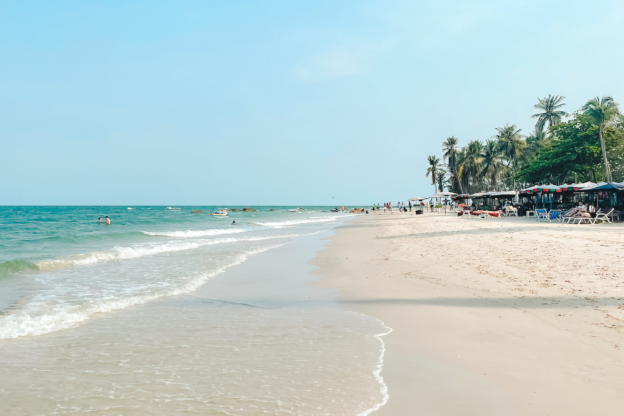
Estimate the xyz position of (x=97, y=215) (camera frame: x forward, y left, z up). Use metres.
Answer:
(67.44, 39.34, -1.35)

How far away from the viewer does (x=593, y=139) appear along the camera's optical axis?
35.9 meters

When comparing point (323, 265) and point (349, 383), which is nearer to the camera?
point (349, 383)

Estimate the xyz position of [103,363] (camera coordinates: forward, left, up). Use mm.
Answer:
(4148, 2355, -1757)

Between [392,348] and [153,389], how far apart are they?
2.70 meters

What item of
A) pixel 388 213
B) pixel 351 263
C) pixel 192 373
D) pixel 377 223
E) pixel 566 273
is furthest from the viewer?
pixel 388 213

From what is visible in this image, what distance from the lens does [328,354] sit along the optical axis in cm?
433

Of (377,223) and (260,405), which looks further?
(377,223)

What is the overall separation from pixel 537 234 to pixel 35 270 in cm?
1759

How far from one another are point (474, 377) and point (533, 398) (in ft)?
1.87

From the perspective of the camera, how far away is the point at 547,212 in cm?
2564

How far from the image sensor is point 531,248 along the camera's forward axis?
10.9 metres

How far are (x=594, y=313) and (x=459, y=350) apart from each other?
2370mm

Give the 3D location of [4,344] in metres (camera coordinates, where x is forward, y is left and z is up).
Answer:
(4.93, 4.12, -1.83)

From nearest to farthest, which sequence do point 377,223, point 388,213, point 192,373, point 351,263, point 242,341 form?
point 192,373
point 242,341
point 351,263
point 377,223
point 388,213

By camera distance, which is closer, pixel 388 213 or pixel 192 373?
pixel 192 373

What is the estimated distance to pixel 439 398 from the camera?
10.4 ft

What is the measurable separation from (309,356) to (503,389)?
1990mm

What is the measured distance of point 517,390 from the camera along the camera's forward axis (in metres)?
3.26

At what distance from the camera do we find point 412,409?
9.95 ft

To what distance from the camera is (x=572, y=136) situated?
37.2 meters

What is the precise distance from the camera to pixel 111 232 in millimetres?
28625

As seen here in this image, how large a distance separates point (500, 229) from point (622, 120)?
3379 centimetres
